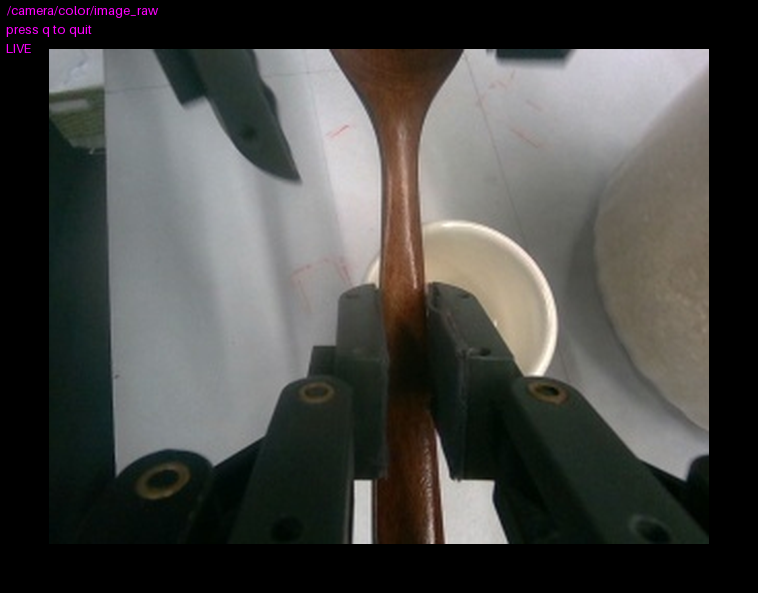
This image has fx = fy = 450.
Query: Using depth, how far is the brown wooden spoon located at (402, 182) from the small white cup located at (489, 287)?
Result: 8cm
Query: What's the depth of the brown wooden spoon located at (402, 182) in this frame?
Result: 10cm
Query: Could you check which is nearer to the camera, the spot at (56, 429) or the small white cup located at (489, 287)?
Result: the small white cup located at (489, 287)
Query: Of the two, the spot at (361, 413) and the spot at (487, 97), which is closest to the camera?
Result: the spot at (361, 413)
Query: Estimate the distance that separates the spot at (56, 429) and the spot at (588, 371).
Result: 28cm
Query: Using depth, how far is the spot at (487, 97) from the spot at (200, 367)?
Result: 21cm
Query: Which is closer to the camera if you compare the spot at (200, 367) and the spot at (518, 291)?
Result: the spot at (518, 291)
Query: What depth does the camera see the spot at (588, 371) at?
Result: 21cm
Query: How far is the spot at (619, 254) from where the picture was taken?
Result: 19cm
